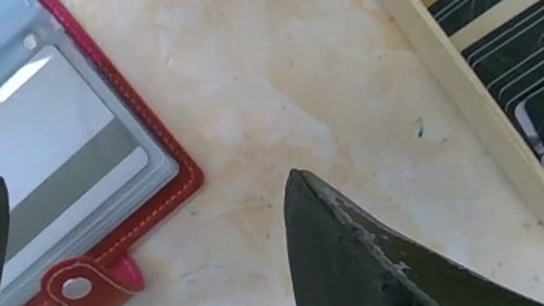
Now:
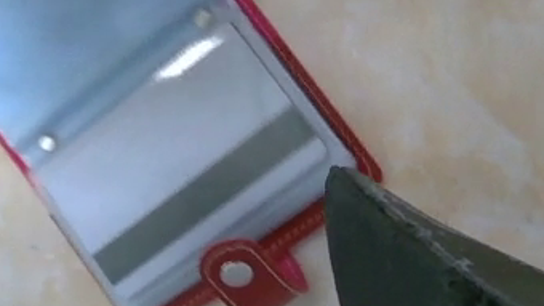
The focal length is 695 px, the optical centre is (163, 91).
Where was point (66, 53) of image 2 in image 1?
out of view
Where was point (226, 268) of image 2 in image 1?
[66, 284]
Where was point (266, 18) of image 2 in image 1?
[89, 37]
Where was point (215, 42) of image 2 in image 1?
[40, 63]
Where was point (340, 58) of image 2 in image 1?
[159, 67]
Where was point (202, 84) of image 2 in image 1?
[31, 104]
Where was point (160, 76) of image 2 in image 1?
out of view
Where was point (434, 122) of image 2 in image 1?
[248, 116]
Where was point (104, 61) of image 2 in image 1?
out of view
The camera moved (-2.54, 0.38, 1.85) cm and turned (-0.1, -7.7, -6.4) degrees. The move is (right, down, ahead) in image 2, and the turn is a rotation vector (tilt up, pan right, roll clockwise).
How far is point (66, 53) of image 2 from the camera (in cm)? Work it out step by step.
Match in image 1: out of view, so can't triangulate
Depth ≈ 24.3 cm
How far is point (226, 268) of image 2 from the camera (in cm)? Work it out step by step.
Match in image 1: (66, 284)
Lens distortion: small
Without the rotation = (66, 284) rotated by (0.1, 7.7, 6.4) degrees = (139, 274)
Parallax in x = 139 - 226 = -87 px
Pixels from centre = 139 - 163 = -24 px
Depth = (focal length × move right - pixels from centre × move ahead) / parallax = (695 × (-2.54) - (-24) × 1.85) / (-87) = (-1765.3 - (-44.4)) / (-87) = -1720.9 / (-87) = 19.8 cm
